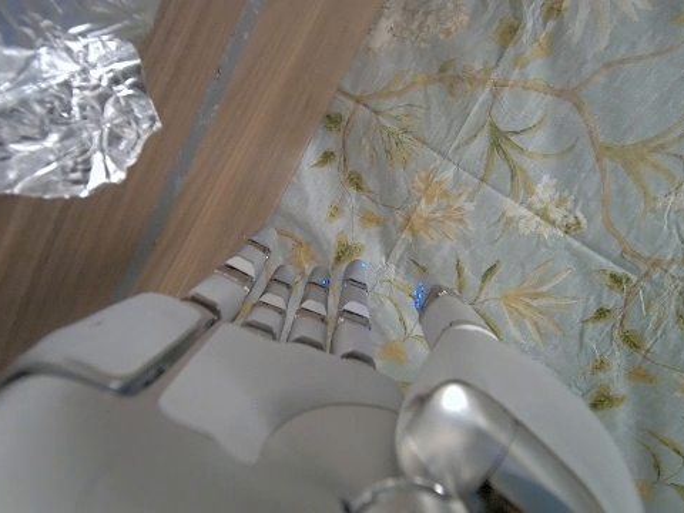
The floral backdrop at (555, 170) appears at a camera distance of forty-one centimetres.
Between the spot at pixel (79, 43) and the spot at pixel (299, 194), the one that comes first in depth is the spot at pixel (79, 43).
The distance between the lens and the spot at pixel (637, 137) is thirty-nine centimetres.
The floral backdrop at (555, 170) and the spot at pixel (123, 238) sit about forty-seven centimetres from each other.
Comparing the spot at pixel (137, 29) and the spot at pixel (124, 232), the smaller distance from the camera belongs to the spot at pixel (137, 29).
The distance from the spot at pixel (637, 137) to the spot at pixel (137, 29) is fifty-one centimetres.
